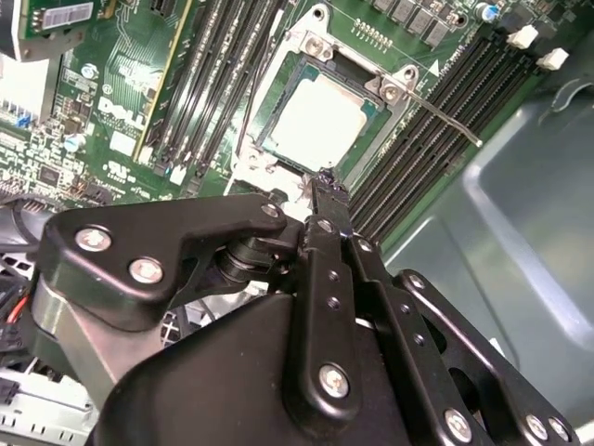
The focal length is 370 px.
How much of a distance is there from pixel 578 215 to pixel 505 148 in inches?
2.72

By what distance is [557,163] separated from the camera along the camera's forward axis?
17.1cm

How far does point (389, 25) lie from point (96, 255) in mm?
173

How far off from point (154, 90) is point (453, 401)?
0.654 feet

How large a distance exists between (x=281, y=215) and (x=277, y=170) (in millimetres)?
106

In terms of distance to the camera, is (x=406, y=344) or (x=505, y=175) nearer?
(x=406, y=344)

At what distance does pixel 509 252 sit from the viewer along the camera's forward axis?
0.169 metres

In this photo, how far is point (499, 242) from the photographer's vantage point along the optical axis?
0.577 ft

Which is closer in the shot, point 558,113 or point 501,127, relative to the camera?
point 558,113

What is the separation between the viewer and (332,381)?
0.063 metres

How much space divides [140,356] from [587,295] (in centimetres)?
15.0

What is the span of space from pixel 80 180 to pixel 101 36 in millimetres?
92

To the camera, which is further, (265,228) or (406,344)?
(265,228)

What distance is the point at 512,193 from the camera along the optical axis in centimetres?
18.7

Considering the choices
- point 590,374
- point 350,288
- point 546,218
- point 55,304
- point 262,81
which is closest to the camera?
point 55,304

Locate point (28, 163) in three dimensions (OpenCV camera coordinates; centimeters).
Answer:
(-16.7, -3.6, 22.7)

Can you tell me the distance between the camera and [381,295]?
0.097m

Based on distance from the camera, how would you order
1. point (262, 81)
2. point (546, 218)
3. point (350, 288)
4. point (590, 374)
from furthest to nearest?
point (262, 81)
point (546, 218)
point (590, 374)
point (350, 288)

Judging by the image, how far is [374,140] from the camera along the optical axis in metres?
0.213

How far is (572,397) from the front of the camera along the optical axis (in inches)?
4.71

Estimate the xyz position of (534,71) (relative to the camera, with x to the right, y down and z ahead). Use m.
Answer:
(0.116, -0.073, 0.176)

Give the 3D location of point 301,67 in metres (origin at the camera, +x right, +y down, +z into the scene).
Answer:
(0.003, -0.079, 0.188)

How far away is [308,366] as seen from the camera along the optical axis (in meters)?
0.063
